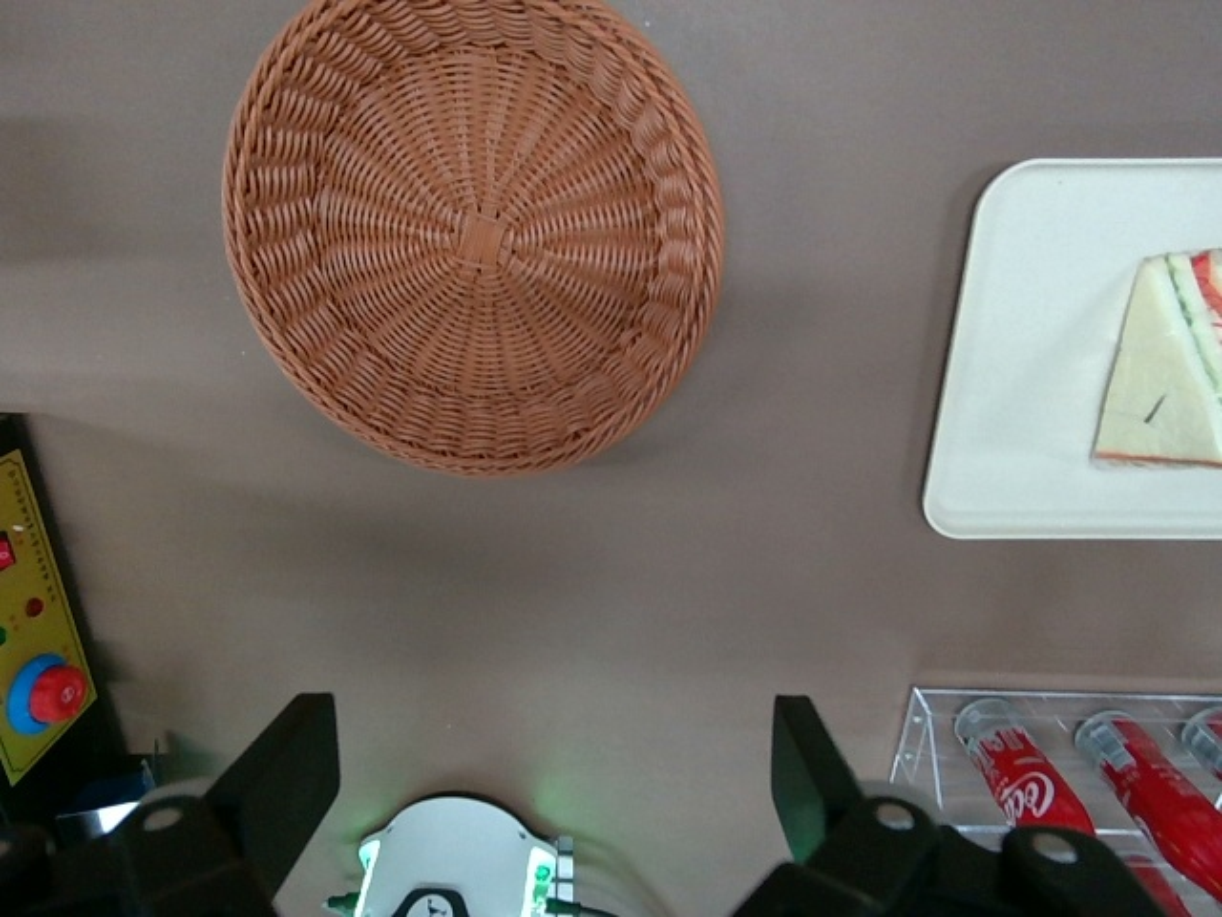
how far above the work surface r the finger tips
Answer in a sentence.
I'd estimate 37.3 cm.
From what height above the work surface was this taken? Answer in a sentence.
The camera is at 50.0 cm.
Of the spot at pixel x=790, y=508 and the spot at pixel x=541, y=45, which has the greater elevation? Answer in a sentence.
The spot at pixel x=541, y=45 is higher.
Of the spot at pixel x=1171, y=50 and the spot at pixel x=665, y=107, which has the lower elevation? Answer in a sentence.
It's the spot at pixel x=1171, y=50.
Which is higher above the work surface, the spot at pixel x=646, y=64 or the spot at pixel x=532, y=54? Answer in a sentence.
It's the spot at pixel x=646, y=64.
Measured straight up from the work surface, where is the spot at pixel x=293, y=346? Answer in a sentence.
It's 4.9 cm up.
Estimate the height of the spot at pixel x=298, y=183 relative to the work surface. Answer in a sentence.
Its height is 2.5 cm.
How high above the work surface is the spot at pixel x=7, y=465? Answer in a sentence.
Its height is 3.2 cm.
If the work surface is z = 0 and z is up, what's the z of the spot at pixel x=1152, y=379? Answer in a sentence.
It's 4.2 cm up.
